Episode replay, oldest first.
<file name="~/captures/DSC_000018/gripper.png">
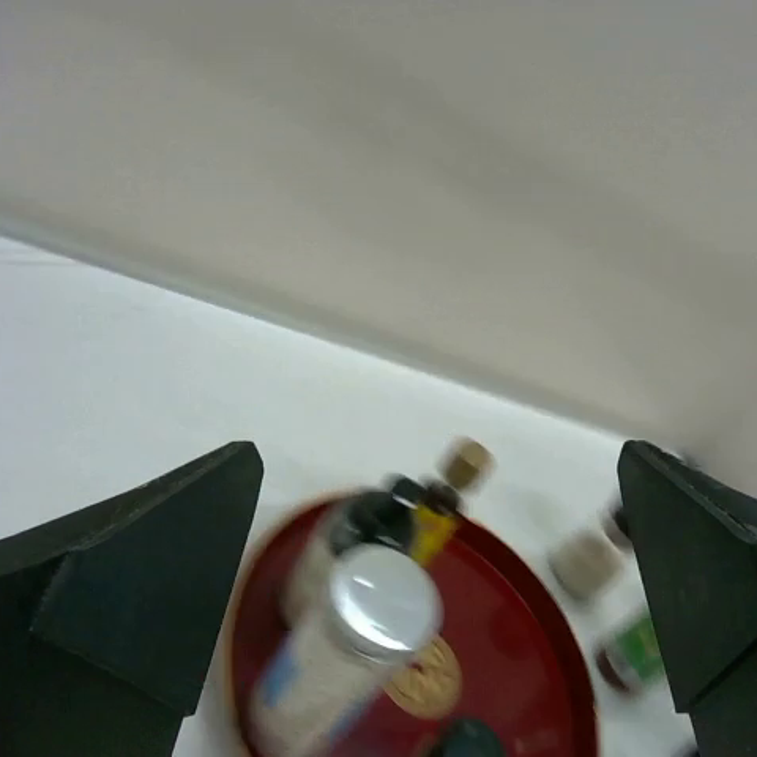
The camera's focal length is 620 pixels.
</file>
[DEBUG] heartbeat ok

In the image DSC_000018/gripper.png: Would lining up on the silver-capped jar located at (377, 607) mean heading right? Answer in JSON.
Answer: {"answer": false}
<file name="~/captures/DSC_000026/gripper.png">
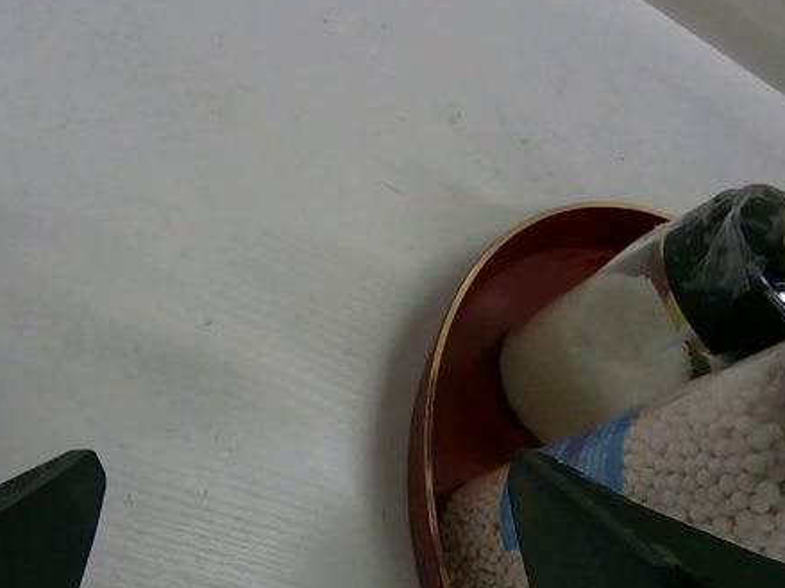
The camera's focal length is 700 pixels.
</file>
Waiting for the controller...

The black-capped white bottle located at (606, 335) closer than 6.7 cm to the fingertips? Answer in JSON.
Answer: {"answer": false}
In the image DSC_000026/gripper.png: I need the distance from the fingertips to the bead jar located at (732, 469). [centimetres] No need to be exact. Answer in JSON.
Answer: {"answer_cm": 9}
